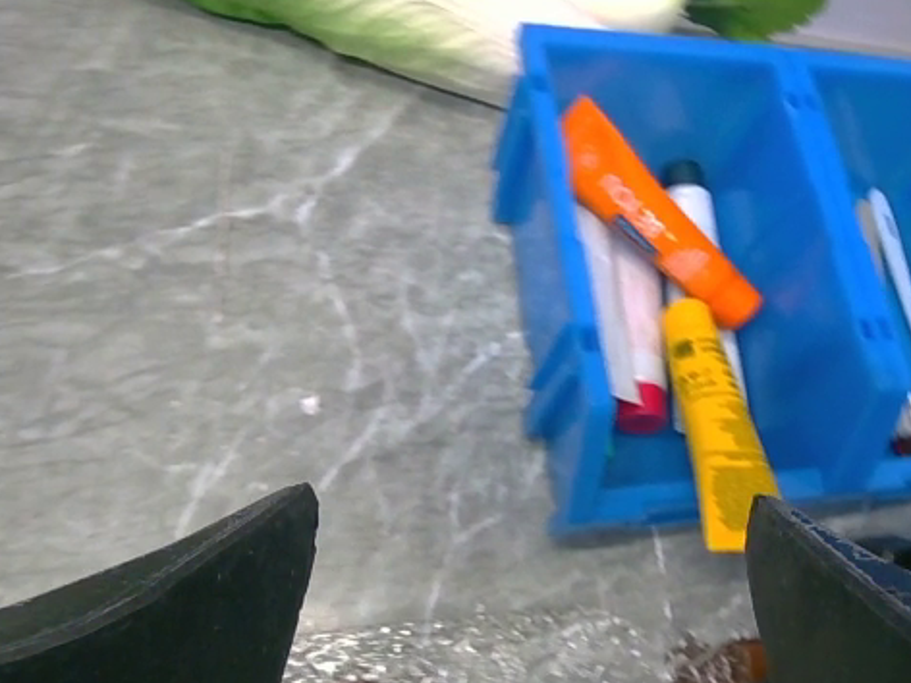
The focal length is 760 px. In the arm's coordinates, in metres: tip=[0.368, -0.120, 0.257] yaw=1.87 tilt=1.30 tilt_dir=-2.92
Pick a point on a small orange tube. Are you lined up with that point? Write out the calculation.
Small orange tube: at (610, 182)
Going straight down, the gripper lands at: (408, 648)
Error right in the image ≈ 0.080 m
Error up in the image ≈ 0.241 m
Image right, in the arm's axes = (cos(yaw), sin(yaw)) = (cos(1.87), sin(1.87)) = (-0.295, 0.956)
Image up, in the arm's axes = (-sin(yaw), cos(yaw)) = (-0.956, -0.295)
Move = error right × image right + error up × image up = 0.080 × (-0.295, 0.956) + 0.241 × (-0.956, -0.295) = (-0.254, 0.005) m
Goal = tip + move = (0.368, -0.120) + (-0.254, 0.005) = (0.114, -0.115) m
Distance to move = √((-0.254)² + 0.005²) = 0.254 m
Lined up (within 0.02 m)? 0.254 ≥ 0.02, so no
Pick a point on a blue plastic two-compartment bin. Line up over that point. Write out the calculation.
Blue plastic two-compartment bin: at (796, 134)
Going straight down, the gripper lands at: (408, 648)
Error right in the image ≈ 0.165 m
Error up in the image ≈ 0.253 m
Image right, in the arm's axes = (cos(yaw), sin(yaw)) = (cos(1.87), sin(1.87)) = (-0.295, 0.956)
Image up, in the arm's axes = (-sin(yaw), cos(yaw)) = (-0.956, -0.295)
Move = error right × image right + error up × image up = 0.165 × (-0.295, 0.956) + 0.253 × (-0.956, -0.295) = (-0.291, 0.083) m
Goal = tip + move = (0.368, -0.120) + (-0.291, 0.083) = (0.077, -0.037) m
Distance to move = √((-0.291)² + 0.083²) = 0.303 m
Lined up before the move (within 0.02 m)? 0.303 ≥ 0.02, so no
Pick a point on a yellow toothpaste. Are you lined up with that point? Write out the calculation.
Yellow toothpaste: at (726, 452)
Going straight down, the gripper lands at: (408, 648)
Error right in the image ≈ 0.136 m
Error up in the image ≈ 0.089 m
Image right, in the arm's axes = (cos(yaw), sin(yaw)) = (cos(1.87), sin(1.87)) = (-0.295, 0.956)
Image up, in the arm's axes = (-sin(yaw), cos(yaw)) = (-0.956, -0.295)
Move = error right × image right + error up × image up = 0.136 × (-0.295, 0.956) + 0.089 × (-0.956, -0.295) = (-0.125, 0.104) m
Goal = tip + move = (0.368, -0.120) + (-0.125, 0.104) = (0.243, -0.016) m
Distance to move = √((-0.125)² + 0.104²) = 0.163 m
Lined up (within 0.02 m)? 0.163 ≥ 0.02, so no
